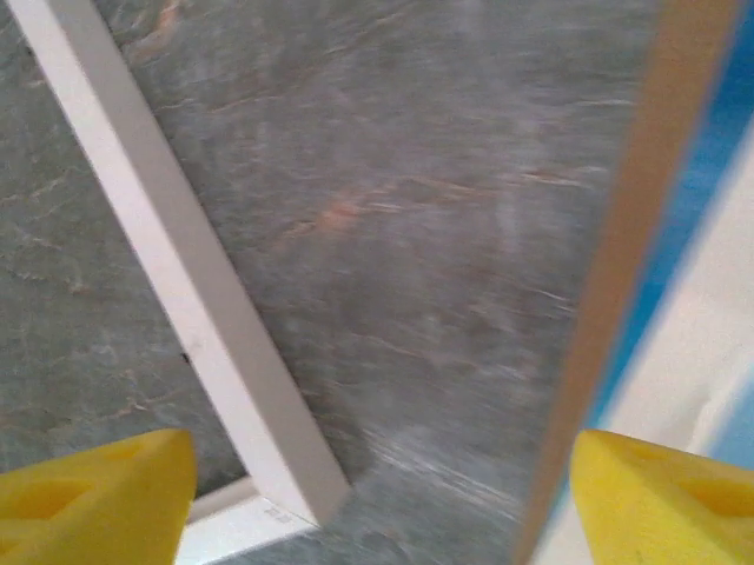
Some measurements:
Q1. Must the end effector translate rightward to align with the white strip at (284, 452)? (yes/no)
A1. no

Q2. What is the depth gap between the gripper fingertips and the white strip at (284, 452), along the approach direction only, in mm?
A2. About 52 millimeters, forward only.

